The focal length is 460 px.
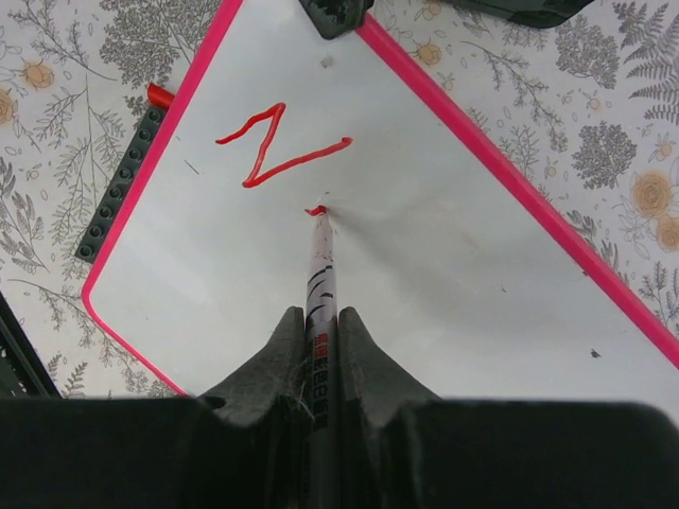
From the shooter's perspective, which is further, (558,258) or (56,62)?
(56,62)

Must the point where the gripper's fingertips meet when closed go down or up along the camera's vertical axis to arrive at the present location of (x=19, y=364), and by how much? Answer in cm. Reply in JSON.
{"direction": "down", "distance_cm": 6.3}

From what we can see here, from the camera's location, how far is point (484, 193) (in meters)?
0.165

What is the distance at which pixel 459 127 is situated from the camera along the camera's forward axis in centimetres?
15.2

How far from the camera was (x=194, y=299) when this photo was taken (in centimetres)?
25.9

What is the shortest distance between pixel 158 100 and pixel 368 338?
0.990 feet

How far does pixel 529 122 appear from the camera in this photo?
39.9 cm

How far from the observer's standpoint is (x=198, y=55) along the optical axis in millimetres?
171

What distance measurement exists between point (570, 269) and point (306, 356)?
0.114 metres

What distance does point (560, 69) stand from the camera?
15.85 inches

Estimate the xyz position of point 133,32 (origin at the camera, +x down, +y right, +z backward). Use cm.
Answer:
(-17.0, -15.8, -34.4)

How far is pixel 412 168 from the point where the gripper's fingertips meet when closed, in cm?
6.5

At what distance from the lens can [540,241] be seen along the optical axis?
0.166 m

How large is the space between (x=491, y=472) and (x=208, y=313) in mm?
247

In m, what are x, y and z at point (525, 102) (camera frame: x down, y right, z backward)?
(-0.130, 0.159, -0.398)

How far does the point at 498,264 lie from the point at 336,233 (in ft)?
0.223

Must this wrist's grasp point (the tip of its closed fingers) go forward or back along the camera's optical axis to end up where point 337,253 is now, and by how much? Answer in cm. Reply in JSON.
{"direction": "forward", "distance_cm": 6.0}

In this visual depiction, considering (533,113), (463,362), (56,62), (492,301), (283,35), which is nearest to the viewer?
(283,35)

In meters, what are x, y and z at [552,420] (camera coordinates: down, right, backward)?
(0.012, 0.015, -0.032)

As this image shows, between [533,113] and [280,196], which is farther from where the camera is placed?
[533,113]

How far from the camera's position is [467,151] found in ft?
0.516

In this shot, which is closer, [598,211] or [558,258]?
[558,258]

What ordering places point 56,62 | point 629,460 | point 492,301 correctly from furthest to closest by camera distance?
point 56,62
point 492,301
point 629,460

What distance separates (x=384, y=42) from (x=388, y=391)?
0.365 feet

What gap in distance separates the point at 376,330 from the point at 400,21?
27.6cm

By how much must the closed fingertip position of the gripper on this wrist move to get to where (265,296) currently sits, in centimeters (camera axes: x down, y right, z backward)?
(0.1, -3.2, -8.4)

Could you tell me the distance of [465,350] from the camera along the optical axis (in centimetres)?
21.5
